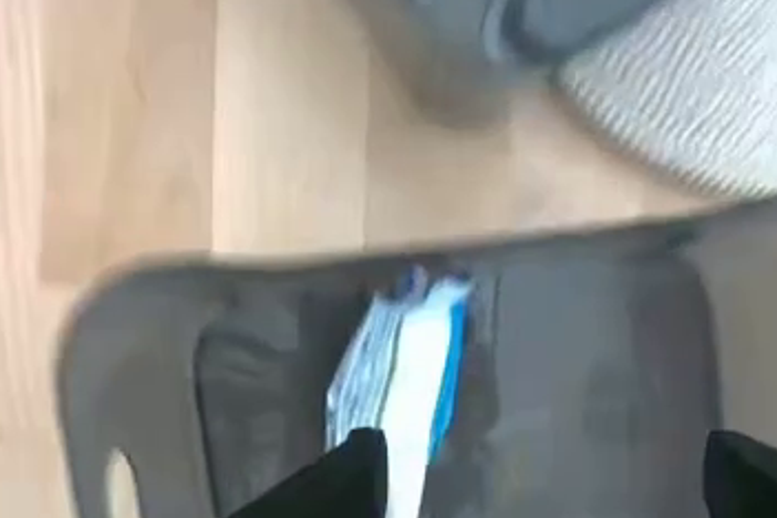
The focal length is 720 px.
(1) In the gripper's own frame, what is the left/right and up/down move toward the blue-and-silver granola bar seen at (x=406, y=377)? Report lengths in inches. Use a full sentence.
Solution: To center the blue-and-silver granola bar seen at (x=406, y=377) on the tool axis, the gripper moves 1.2 in to the left and 1.0 in down.
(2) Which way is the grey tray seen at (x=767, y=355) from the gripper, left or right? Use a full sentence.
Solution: The grey tray seen at (x=767, y=355) is positioned to the gripper's right.
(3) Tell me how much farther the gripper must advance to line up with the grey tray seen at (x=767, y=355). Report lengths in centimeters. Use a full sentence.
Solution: In the gripper's forward direction, the gap from the tips to the grey tray seen at (x=767, y=355) measures 11.8 cm.
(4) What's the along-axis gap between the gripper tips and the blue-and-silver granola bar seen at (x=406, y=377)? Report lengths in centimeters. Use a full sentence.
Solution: The along-axis distance from the fingertips to the blue-and-silver granola bar seen at (x=406, y=377) works out to 9.0 cm.
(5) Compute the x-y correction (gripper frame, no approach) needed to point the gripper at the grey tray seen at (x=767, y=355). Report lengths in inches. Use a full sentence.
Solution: The alignment correction needed for the grey tray seen at (x=767, y=355) in the end effector's frame is 3.2 in to the right and 1.2 in down.
